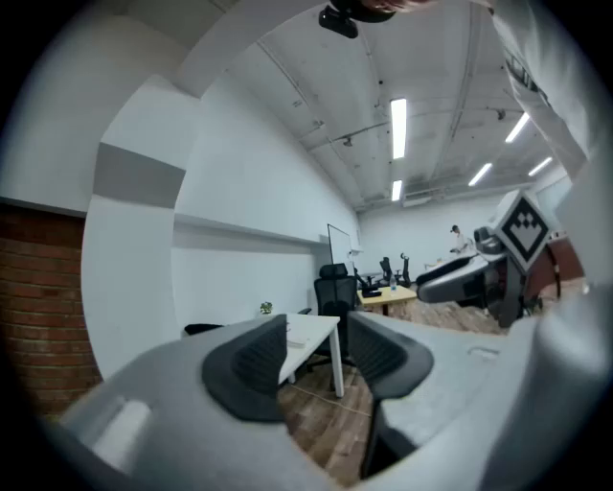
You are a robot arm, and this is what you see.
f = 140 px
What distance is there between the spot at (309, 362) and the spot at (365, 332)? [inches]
My estimate is 70.2 in.
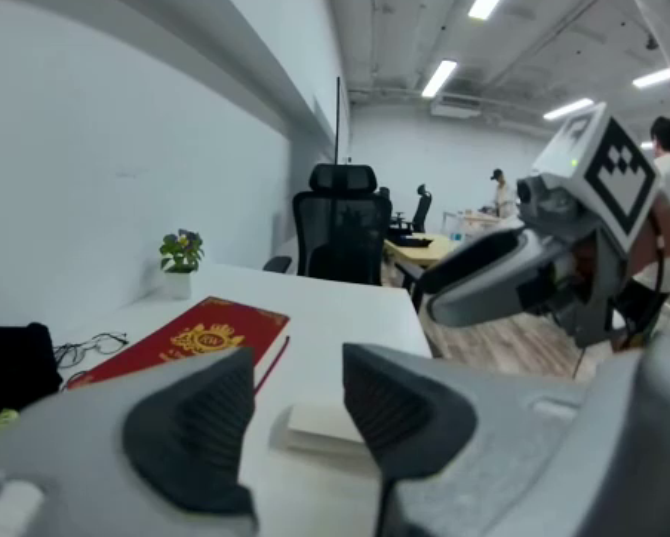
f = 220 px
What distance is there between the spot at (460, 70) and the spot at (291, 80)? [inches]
My estimate is 145.2 in.
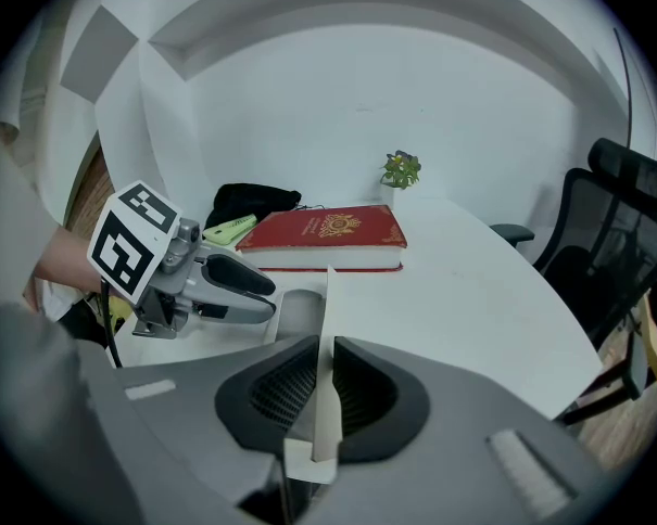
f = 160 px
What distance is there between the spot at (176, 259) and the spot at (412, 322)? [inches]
My estimate is 9.8 in.
